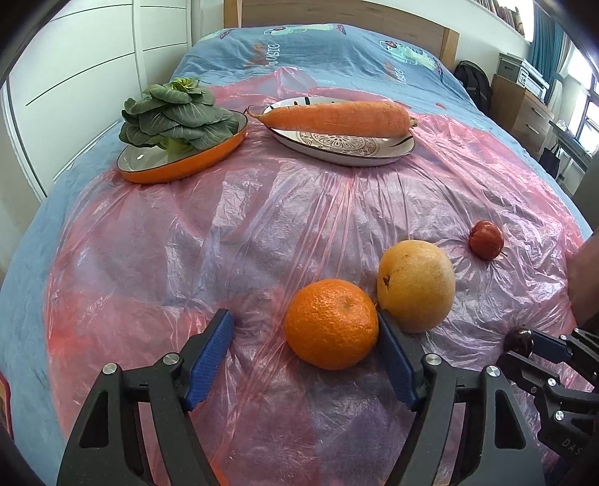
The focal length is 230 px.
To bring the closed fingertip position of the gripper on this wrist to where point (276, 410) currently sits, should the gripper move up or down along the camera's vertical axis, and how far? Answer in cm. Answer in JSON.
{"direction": "down", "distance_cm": 3.7}

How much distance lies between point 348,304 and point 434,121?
1.346 feet

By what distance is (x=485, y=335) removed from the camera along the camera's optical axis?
11.1 centimetres

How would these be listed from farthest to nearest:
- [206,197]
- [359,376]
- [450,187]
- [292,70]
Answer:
[292,70] > [450,187] > [206,197] > [359,376]

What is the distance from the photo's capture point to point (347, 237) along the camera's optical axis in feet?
0.498

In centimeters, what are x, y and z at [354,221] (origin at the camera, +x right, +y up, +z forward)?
(3.9, 2.3, 16.2)

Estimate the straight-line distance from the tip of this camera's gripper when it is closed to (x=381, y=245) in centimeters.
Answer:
7.1

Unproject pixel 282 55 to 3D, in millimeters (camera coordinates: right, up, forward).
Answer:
(-69, 764, 643)

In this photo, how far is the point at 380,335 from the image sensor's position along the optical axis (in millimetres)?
101

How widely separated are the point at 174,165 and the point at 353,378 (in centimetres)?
21.8

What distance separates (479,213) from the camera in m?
0.174

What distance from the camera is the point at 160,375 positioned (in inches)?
2.39

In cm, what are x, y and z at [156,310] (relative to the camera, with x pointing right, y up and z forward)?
(-7.8, -3.1, 10.4)

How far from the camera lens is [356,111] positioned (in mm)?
215

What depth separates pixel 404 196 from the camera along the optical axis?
0.603 ft

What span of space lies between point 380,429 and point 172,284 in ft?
0.441

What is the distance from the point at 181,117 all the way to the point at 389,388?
279 millimetres

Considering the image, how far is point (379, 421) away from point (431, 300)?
0.066 metres

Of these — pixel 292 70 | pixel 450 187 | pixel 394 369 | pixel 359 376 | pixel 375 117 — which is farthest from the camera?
pixel 292 70

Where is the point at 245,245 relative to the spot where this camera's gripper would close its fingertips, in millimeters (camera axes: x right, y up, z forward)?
(-33, 39, 7)

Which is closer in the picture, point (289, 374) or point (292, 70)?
point (289, 374)

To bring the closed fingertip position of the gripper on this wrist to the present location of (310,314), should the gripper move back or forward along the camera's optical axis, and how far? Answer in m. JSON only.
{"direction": "back", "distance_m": 0.036}

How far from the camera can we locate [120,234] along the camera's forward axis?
0.455 feet

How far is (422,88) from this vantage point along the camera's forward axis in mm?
671

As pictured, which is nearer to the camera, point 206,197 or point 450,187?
point 206,197

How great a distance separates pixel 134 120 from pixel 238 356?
9.96 inches

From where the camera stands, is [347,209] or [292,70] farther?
[292,70]
